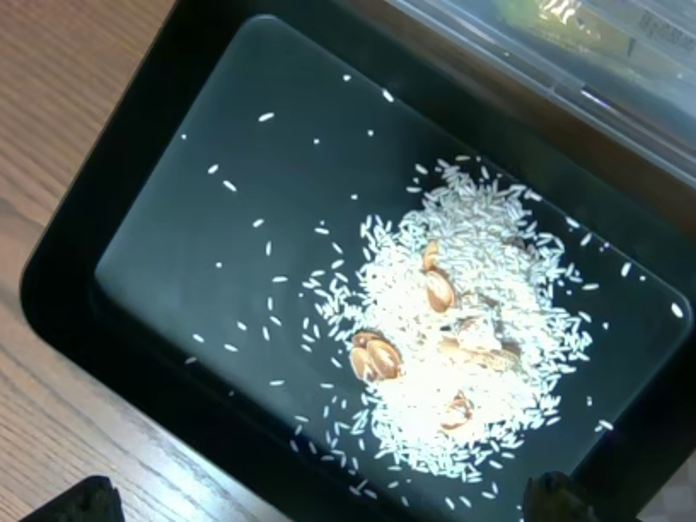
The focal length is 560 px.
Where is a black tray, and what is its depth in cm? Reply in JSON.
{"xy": [127, 289], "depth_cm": 28.1}
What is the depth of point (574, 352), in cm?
25.5
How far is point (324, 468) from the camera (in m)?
0.278
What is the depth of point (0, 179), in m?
0.286
